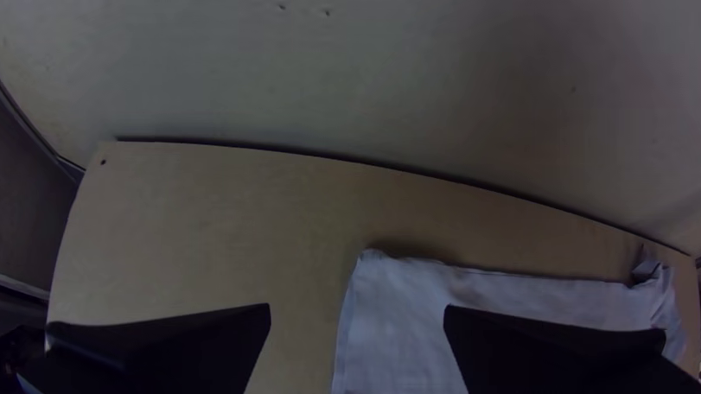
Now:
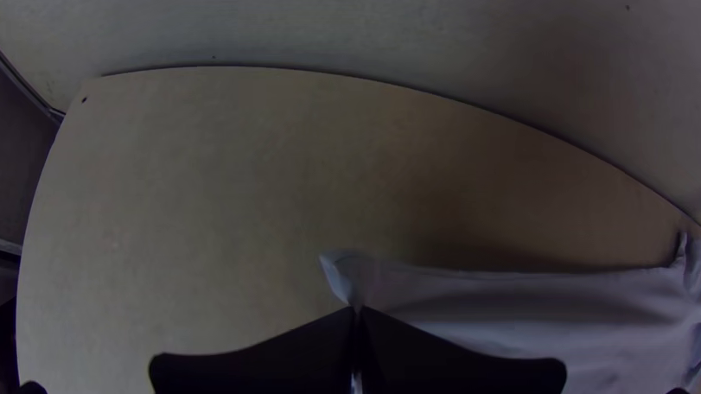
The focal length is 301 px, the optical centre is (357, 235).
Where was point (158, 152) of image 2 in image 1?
[184, 222]
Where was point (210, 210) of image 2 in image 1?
[234, 275]
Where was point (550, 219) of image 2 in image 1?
[506, 268]
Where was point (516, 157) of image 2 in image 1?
[477, 220]
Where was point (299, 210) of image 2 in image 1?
[305, 275]
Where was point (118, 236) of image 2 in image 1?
[153, 292]
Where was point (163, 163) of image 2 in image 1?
[190, 233]
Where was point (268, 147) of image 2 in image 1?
[278, 223]
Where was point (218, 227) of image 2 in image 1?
[242, 289]
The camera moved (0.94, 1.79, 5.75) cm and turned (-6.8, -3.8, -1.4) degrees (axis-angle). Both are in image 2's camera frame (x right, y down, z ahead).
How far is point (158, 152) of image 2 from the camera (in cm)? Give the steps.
In image 1: (184, 222)
Lens distortion: too large to triangulate
Depth ~ 17.2 cm
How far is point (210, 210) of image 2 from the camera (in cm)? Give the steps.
In image 1: (234, 275)
Lens distortion: too large to triangulate
Depth ~ 16.9 cm
